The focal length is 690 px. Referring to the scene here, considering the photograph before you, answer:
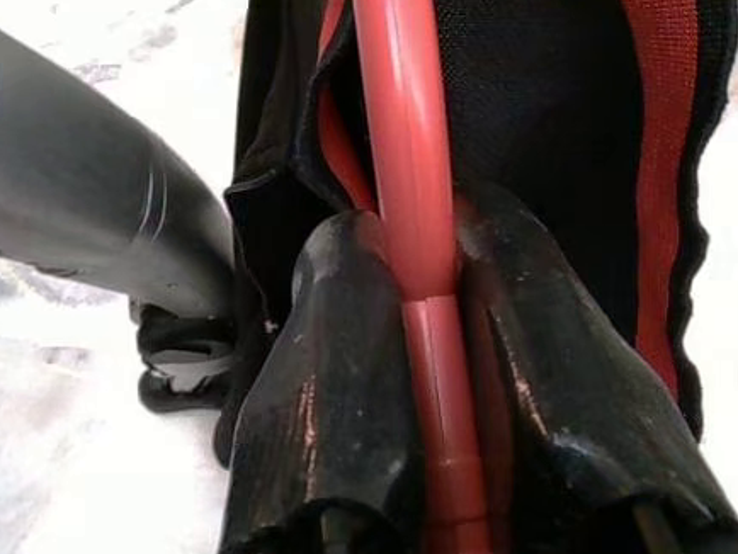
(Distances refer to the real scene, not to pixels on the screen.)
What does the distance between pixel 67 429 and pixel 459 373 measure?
34.88 inches

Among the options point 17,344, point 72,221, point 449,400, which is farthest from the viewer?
point 17,344

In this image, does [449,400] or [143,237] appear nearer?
[449,400]

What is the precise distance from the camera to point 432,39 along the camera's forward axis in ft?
0.267

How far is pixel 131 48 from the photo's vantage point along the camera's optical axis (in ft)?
3.583

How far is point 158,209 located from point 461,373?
0.307 m

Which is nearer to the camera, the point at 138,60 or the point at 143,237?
the point at 143,237

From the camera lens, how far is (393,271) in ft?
0.261

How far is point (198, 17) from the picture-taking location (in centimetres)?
113.3

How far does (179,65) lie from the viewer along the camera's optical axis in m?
1.082

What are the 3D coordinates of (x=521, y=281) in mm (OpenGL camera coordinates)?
(16, 0, -72)

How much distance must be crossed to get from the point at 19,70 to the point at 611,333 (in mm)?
290

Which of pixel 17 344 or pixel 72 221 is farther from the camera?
pixel 17 344

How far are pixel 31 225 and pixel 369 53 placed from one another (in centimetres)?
26.9

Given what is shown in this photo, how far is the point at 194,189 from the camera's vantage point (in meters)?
0.382

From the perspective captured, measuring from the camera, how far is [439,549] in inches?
2.70

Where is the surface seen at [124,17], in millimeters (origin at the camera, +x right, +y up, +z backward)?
(-398, 422, -1122)

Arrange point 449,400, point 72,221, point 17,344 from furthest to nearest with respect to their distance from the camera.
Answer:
point 17,344 > point 72,221 > point 449,400

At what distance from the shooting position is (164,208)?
35.7 centimetres

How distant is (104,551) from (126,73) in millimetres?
698

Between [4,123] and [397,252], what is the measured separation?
252mm

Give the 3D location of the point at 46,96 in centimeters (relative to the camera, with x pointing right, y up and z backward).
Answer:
(-13.8, 7.7, -29.2)

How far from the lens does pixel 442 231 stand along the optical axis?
79 mm
